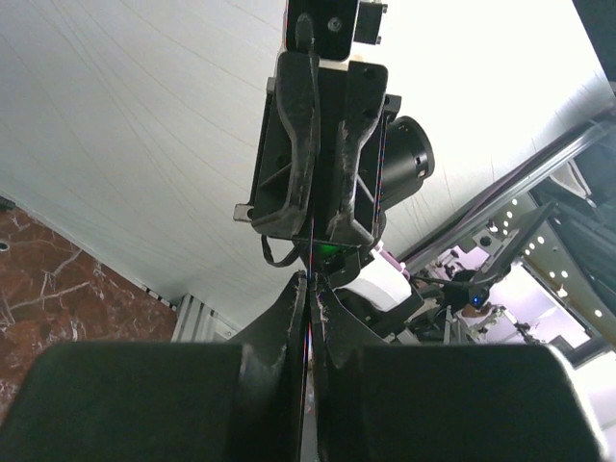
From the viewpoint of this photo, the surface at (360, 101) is 7.4 inches away.
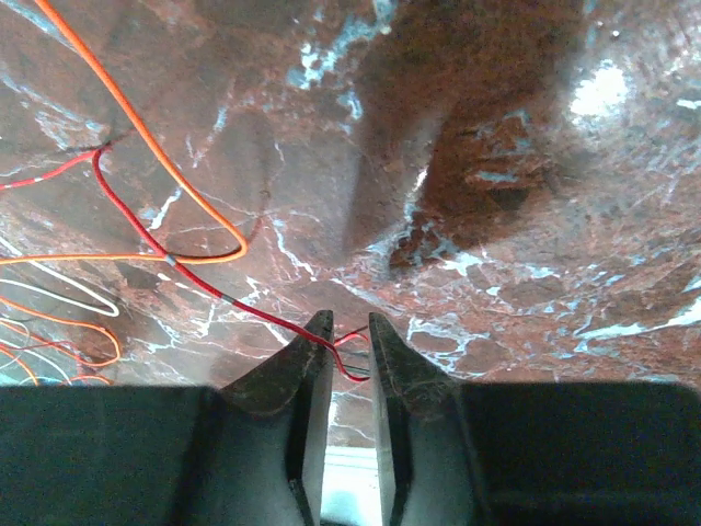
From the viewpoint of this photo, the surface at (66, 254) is 8.8 inches away.
